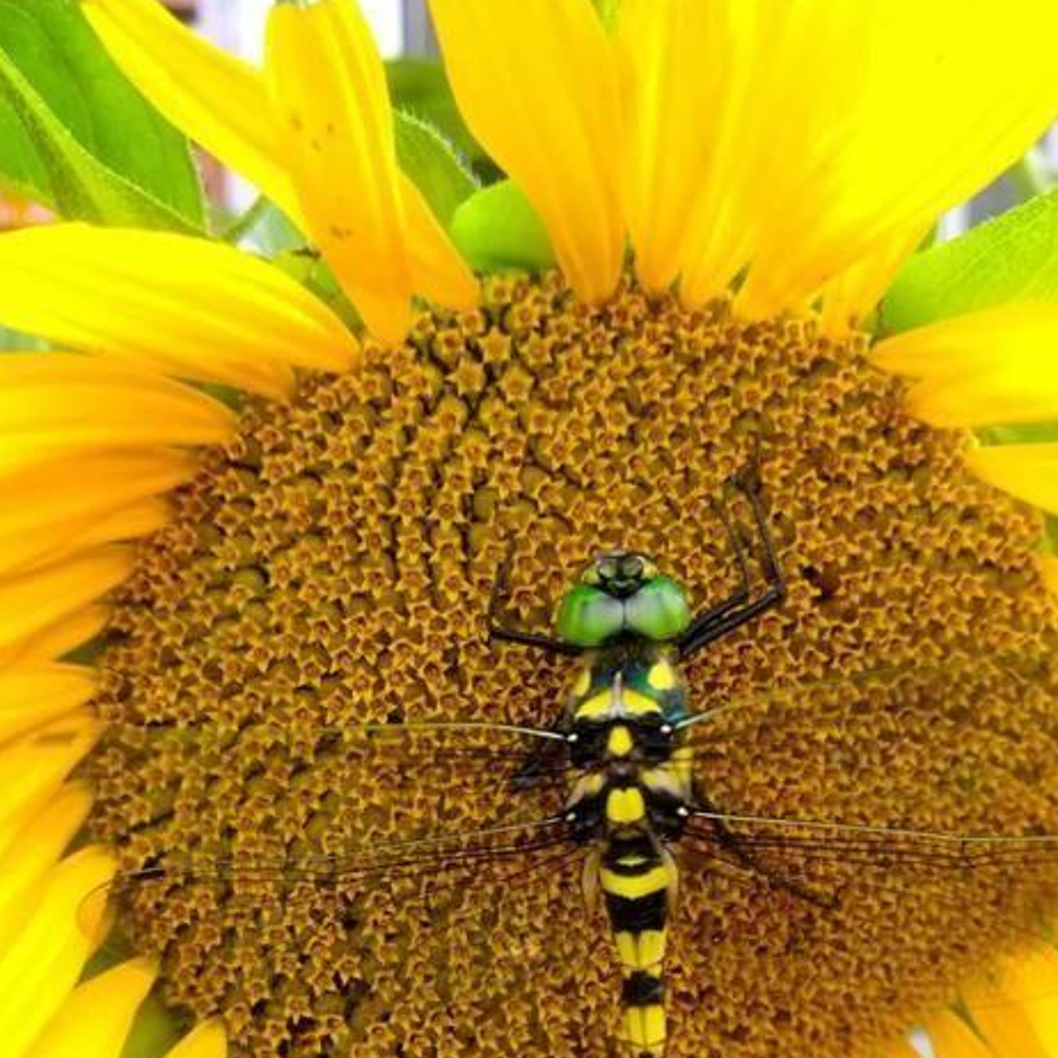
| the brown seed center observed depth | 221 mm |
